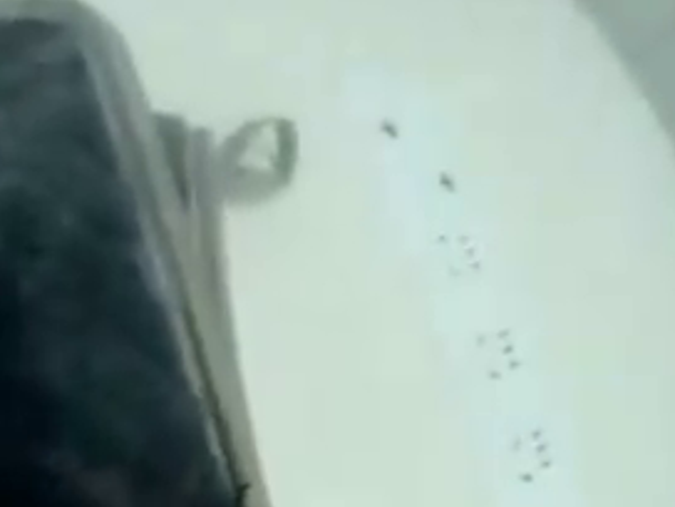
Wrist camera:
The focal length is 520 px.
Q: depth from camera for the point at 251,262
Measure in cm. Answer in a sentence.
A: Looking through the camera, the point at 251,262 is about 15.5 centimetres away.
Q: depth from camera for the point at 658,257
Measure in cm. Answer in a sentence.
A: Looking through the camera, the point at 658,257 is about 37.2 centimetres away.
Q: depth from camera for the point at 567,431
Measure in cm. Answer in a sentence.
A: Looking through the camera, the point at 567,431 is about 20.7 centimetres away.
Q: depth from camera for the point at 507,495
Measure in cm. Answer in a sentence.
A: Looking through the camera, the point at 507,495 is about 17.3 centimetres away.
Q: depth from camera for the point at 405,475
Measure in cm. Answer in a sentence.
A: Looking through the camera, the point at 405,475 is about 15.2 centimetres away.
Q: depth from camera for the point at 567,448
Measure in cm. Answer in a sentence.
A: Looking through the camera, the point at 567,448 is about 20.3 centimetres away.
